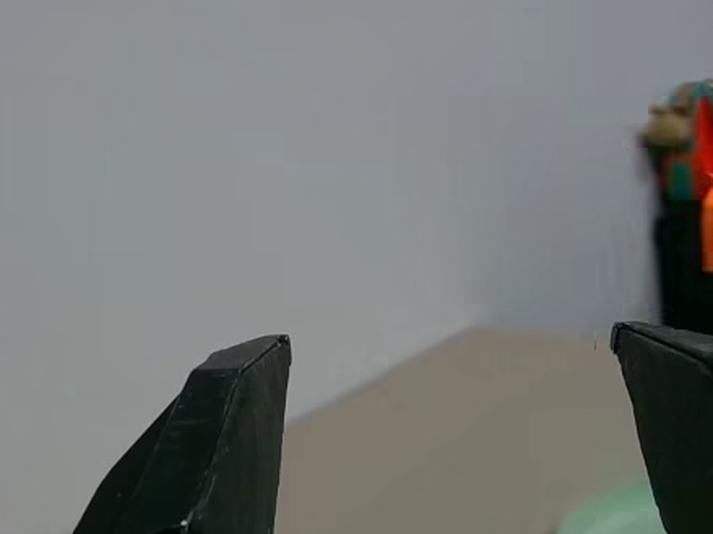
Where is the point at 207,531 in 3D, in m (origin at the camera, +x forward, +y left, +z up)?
(0.063, 0.015, -0.026)

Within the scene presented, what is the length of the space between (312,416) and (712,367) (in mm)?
627

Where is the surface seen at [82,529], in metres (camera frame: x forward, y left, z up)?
(0.063, 0.027, -0.026)

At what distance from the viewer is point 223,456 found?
0.225ft

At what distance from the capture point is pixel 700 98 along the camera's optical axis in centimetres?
112.2

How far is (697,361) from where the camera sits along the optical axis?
0.078 m

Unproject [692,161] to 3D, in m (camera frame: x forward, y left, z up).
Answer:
(1.157, -0.623, 0.197)

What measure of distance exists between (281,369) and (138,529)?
0.130 feet

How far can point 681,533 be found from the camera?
8.1cm

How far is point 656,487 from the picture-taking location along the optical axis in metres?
0.090

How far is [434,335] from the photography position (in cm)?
85.5

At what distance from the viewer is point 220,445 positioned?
0.069 meters

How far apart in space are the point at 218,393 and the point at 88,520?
0.75 inches

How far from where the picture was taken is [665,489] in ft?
0.283

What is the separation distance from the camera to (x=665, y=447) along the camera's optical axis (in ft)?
0.283
